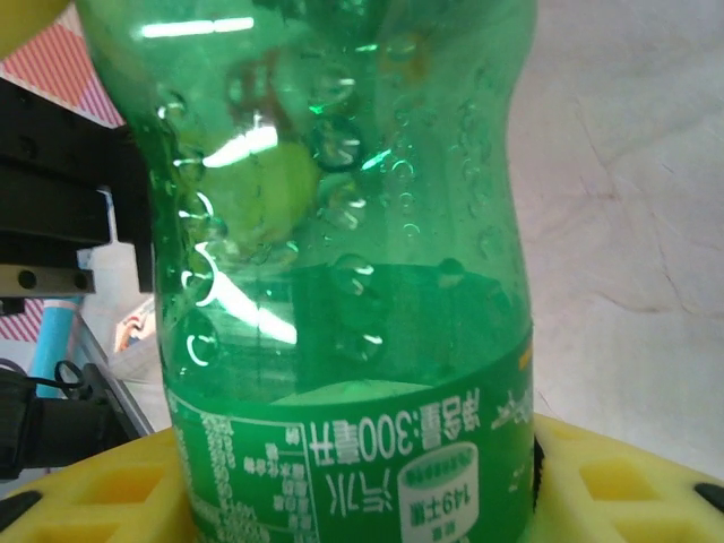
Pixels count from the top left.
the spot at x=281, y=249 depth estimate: 2.5 in
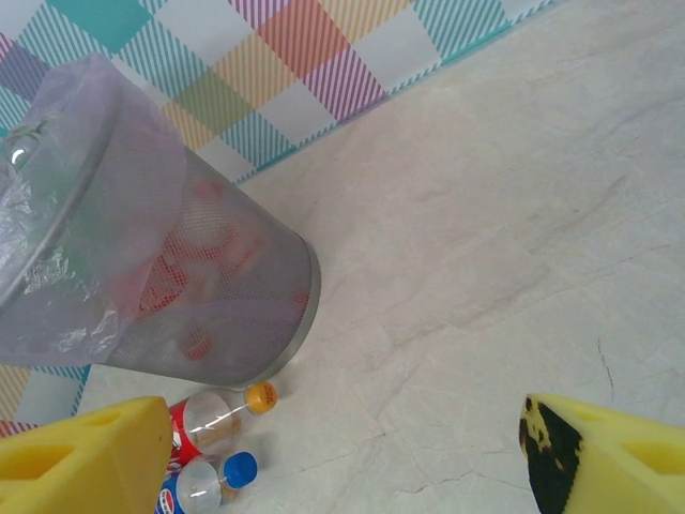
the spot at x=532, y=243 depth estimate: 14.4 in
